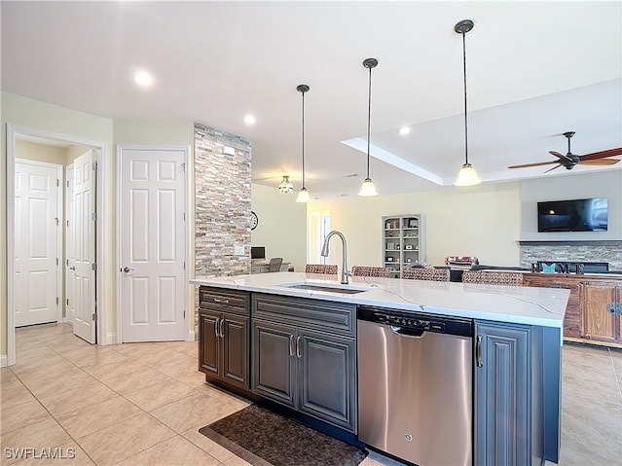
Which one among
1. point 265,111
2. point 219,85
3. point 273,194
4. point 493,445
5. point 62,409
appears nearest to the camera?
point 493,445

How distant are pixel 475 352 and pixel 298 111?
10.00 feet

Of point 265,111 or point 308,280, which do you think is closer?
point 308,280

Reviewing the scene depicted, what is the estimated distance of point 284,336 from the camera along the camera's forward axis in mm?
2274

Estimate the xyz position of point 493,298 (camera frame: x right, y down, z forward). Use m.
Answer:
(1.06, 0.38, 1.94)

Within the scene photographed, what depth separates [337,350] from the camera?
2.02 metres

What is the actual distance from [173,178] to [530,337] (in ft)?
12.7

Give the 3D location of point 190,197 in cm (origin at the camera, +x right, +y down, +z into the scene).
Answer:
(-149, -45, 412)

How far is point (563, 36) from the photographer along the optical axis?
2347mm

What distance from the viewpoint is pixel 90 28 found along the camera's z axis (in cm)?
230

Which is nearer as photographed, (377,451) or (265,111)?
(377,451)

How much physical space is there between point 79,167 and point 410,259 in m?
7.20

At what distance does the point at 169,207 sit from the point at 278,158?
7.52ft

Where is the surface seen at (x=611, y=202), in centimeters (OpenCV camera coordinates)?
(536, -54, 593)

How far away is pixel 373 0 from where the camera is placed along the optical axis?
202 cm

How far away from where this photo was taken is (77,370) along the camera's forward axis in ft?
10.5

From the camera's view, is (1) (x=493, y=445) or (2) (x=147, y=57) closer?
(1) (x=493, y=445)

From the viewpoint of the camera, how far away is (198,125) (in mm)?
4162

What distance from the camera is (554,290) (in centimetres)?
227

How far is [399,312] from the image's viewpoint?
179 cm

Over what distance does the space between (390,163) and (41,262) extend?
5.67 meters

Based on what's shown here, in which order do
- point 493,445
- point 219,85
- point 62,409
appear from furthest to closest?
point 219,85 > point 62,409 > point 493,445

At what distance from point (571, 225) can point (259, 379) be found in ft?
21.2
